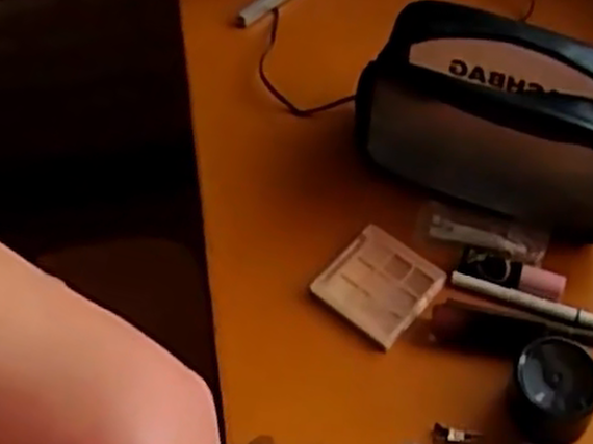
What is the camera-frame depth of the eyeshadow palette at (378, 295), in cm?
59.0
